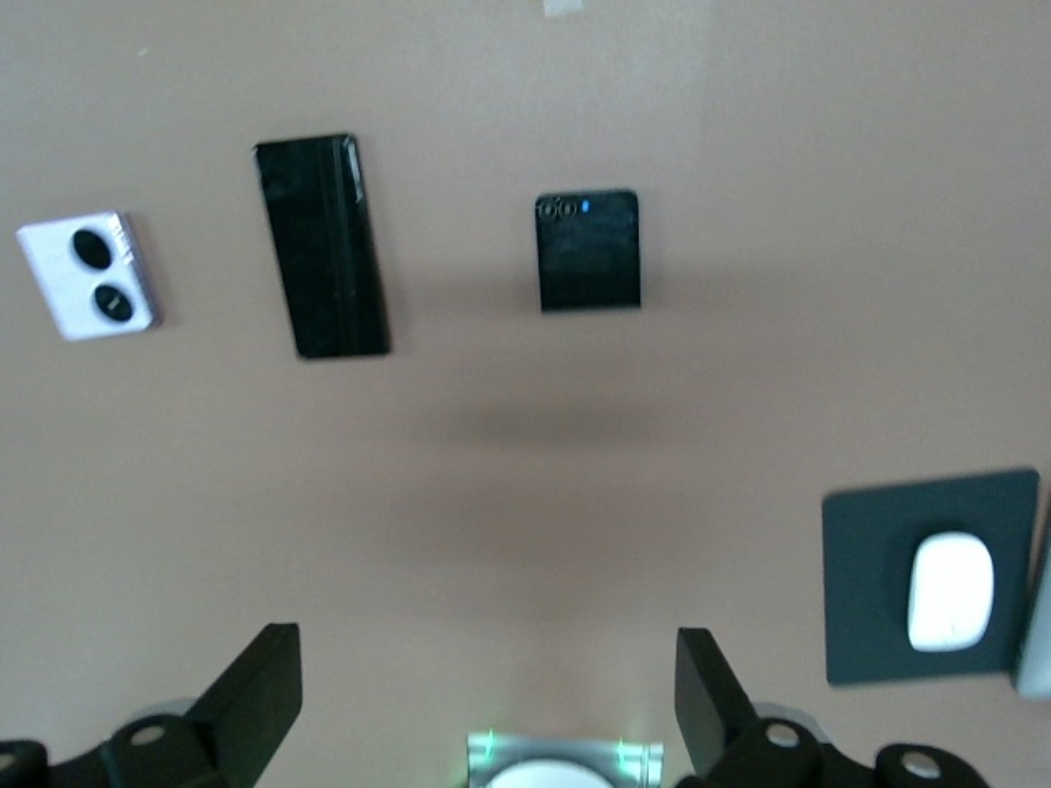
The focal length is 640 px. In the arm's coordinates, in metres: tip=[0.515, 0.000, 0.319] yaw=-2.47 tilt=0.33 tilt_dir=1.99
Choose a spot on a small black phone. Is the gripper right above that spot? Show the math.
Small black phone: pixel (585, 229)
Going straight down, the gripper lands at: (553, 310)
Gap right in the image ≈ 0.022 m
Gap up in the image ≈ 0.058 m
Image right, in the arm's axes = (cos(yaw), sin(yaw)) = (cos(-2.47), sin(-2.47)) = (-0.783, -0.622)
Image up, in the arm's axes = (-sin(yaw), cos(yaw)) = (0.622, -0.783)
Move = gap right × image right + gap up × image up = 0.022 × (-0.783, -0.622) + 0.058 × (0.622, -0.783) = (0.019, -0.059) m
Target = tip + move = (0.515, 0.000) + (0.019, -0.059) = (0.534, -0.059) m
Length of the move = √(0.019² + (-0.059)²) = 0.062 m
Lined up (within 0.02 m)? 0.062 ≥ 0.02, so no
